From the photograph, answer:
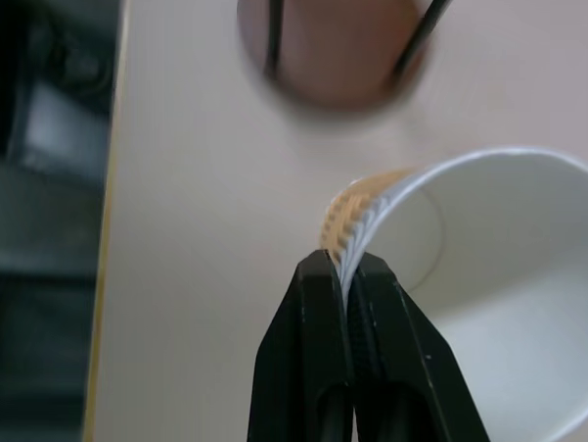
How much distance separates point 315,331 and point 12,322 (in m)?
1.006

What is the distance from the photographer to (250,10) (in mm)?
209

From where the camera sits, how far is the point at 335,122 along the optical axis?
21.1 centimetres

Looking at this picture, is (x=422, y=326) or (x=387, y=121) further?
(x=387, y=121)

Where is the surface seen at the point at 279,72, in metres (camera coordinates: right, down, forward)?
(-0.008, -0.080, 0.206)

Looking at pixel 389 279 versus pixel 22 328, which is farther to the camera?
pixel 22 328

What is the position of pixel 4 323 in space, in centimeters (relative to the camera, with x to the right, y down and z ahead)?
(-62.7, 22.3, 82.7)

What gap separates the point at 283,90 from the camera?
0.684 ft

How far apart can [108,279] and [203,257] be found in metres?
0.049

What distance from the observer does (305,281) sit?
0.072m

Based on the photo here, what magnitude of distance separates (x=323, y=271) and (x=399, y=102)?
16.9 cm

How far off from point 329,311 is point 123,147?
0.569 feet

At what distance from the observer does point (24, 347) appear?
840mm

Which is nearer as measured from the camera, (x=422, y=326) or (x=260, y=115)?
(x=422, y=326)

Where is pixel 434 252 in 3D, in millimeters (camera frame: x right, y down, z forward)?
(54, 12, 149)

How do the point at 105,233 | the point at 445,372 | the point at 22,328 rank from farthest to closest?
1. the point at 22,328
2. the point at 105,233
3. the point at 445,372

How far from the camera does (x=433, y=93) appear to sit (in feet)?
0.718

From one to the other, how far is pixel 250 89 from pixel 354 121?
5.9cm

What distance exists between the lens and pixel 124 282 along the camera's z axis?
0.641ft

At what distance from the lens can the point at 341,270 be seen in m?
0.076

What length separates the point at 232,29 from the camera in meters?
0.209

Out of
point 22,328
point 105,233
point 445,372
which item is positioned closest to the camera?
point 445,372

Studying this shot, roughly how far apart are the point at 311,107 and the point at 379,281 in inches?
6.08
